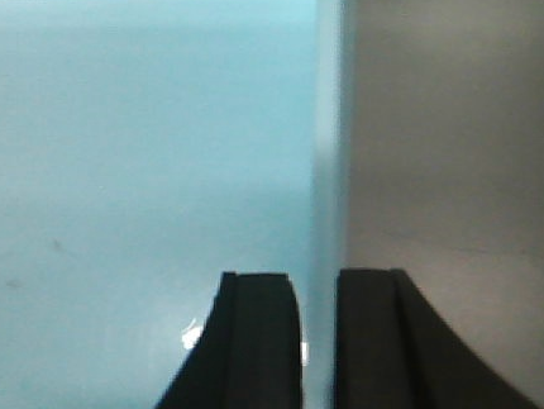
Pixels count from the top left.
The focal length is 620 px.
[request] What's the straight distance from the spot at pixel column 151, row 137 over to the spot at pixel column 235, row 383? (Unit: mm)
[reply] 144
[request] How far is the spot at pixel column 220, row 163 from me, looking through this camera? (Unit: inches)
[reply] 8.5
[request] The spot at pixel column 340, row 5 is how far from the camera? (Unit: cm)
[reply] 12.4
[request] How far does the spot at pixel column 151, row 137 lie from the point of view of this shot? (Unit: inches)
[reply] 8.5
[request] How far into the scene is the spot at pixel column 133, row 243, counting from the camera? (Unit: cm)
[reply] 21.5
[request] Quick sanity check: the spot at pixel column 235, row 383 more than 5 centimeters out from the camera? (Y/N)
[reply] Y.
